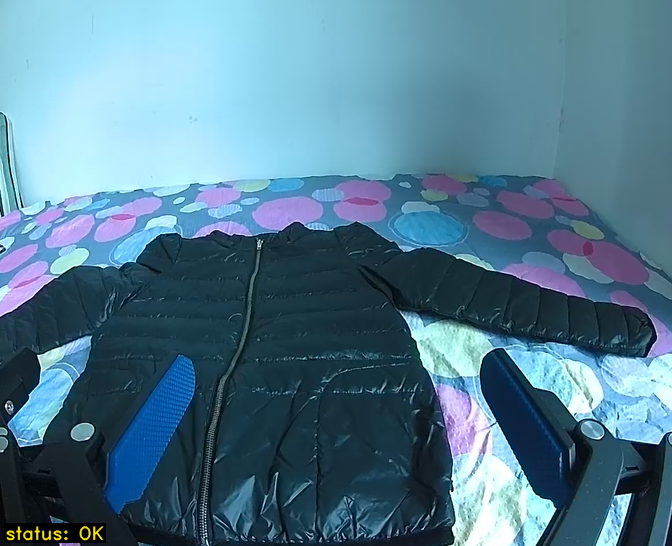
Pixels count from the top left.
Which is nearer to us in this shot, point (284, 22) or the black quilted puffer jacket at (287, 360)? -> black quilted puffer jacket at (287, 360)
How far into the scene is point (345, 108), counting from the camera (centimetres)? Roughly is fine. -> 88
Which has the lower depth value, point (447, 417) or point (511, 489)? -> point (511, 489)
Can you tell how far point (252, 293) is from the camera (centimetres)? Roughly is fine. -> 50
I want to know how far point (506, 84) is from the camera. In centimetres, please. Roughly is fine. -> 84
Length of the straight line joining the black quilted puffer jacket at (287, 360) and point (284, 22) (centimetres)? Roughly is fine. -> 83
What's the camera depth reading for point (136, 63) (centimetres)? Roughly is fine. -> 76
